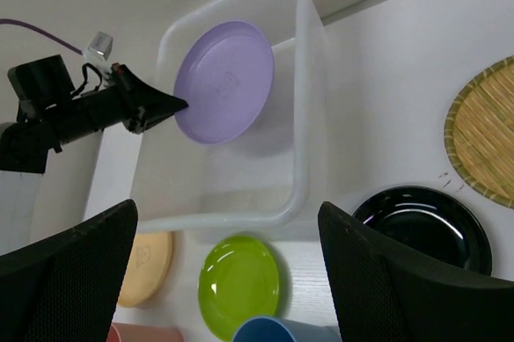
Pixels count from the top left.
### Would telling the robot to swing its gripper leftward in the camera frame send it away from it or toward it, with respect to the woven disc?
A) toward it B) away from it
B

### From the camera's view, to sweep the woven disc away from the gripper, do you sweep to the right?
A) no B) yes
B

